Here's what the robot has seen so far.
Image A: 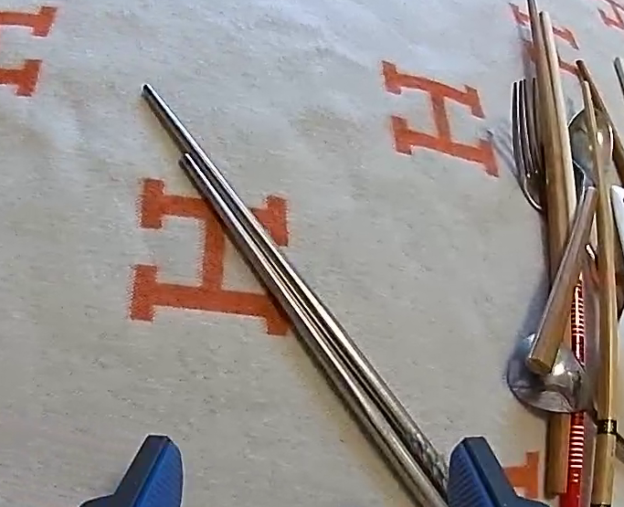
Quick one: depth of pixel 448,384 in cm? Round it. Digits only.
17

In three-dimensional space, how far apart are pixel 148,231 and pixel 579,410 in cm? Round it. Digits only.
16

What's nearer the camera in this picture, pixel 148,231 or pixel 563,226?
pixel 148,231

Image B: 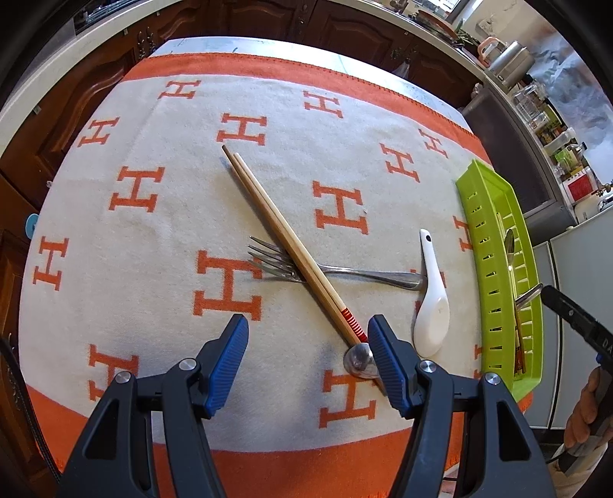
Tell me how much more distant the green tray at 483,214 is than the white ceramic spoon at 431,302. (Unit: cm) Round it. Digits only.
4

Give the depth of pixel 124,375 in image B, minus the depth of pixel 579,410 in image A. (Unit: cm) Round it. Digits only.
-12

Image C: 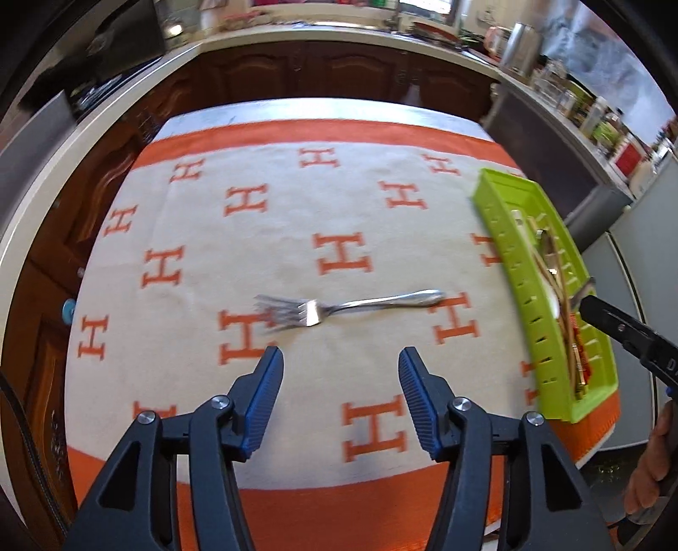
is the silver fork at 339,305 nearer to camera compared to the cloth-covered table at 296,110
yes

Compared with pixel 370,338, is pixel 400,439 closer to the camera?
yes

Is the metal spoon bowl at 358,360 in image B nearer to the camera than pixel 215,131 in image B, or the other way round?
metal spoon bowl at 358,360 in image B

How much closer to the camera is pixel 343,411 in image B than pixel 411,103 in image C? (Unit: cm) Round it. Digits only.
62

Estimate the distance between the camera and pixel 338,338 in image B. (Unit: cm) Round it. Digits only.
16

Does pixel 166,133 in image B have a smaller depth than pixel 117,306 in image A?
no

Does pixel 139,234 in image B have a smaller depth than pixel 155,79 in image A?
yes

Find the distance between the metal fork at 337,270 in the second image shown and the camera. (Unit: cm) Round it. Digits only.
17

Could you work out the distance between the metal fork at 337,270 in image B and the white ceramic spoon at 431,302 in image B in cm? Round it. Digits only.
9

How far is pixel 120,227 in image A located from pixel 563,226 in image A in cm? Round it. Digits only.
16

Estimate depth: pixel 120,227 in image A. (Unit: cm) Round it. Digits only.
16

